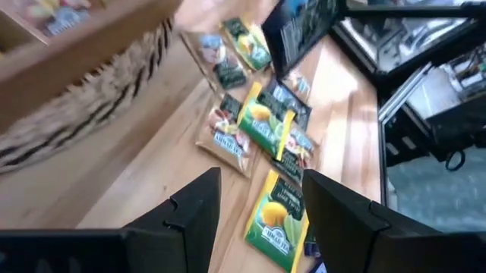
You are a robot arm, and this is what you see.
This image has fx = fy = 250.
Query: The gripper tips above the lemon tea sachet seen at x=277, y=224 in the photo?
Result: Yes.
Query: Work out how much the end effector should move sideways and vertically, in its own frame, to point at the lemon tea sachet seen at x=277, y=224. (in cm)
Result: 2.0 cm to the right, then 9.8 cm down.
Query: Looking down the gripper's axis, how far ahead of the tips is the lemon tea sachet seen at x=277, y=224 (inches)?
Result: 3.6 in.
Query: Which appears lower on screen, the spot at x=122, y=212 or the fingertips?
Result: The spot at x=122, y=212.
